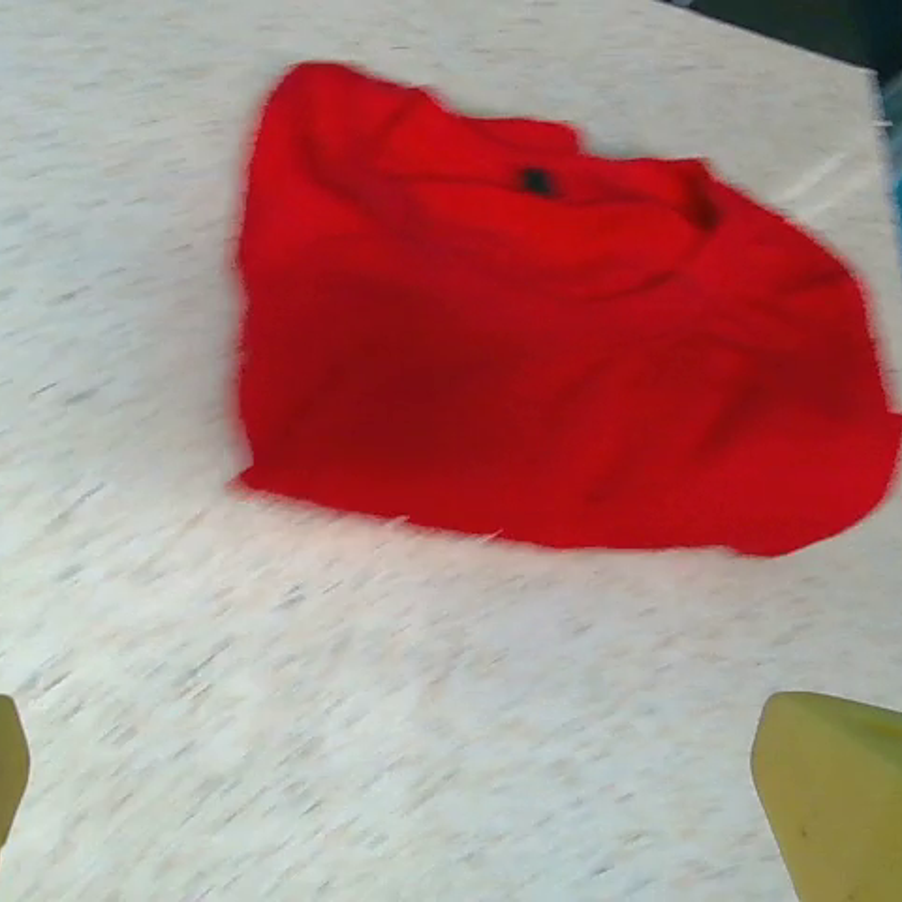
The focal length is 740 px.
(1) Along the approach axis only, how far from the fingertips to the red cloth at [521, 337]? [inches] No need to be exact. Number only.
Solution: 8
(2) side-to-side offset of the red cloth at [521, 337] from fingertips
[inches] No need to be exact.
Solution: right: 2
